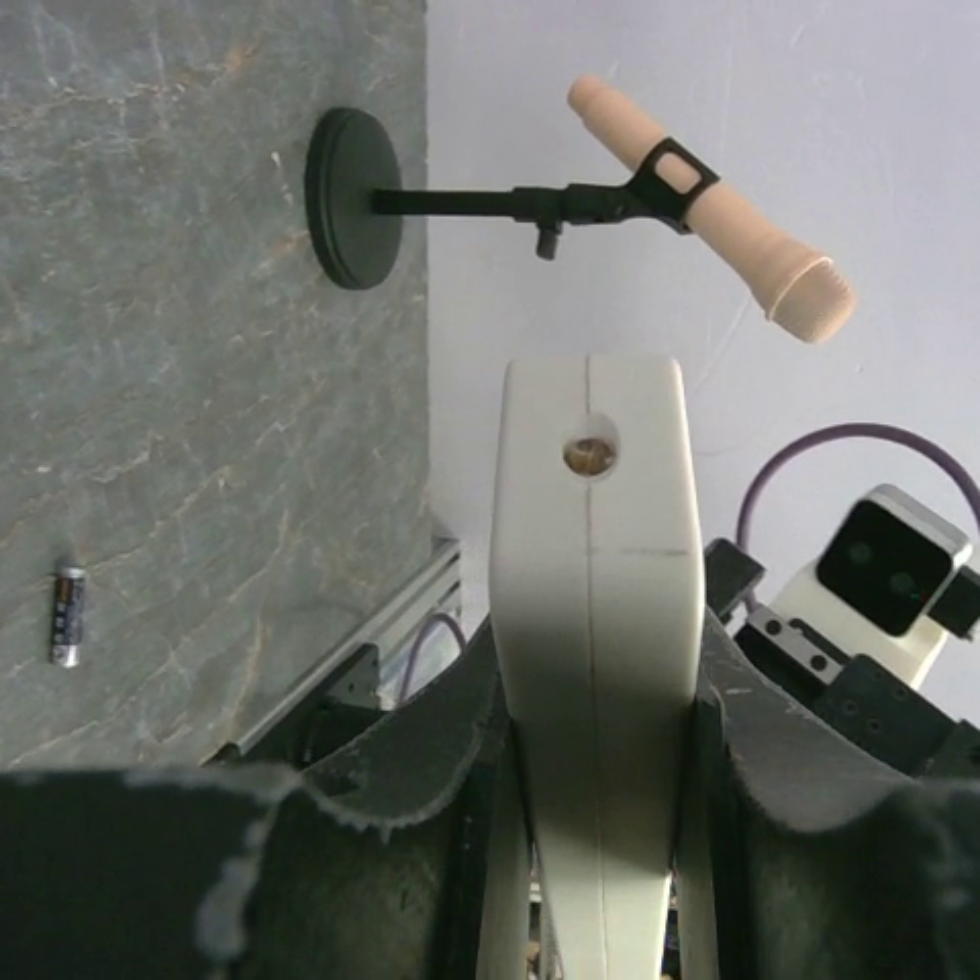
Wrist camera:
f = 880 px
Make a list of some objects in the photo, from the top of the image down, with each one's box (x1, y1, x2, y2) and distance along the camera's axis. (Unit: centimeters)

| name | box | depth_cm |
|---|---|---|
| beige microphone | [568, 76, 855, 343] | 50.6 |
| black microphone stand | [304, 108, 719, 290] | 56.8 |
| black battery | [51, 566, 86, 668] | 36.9 |

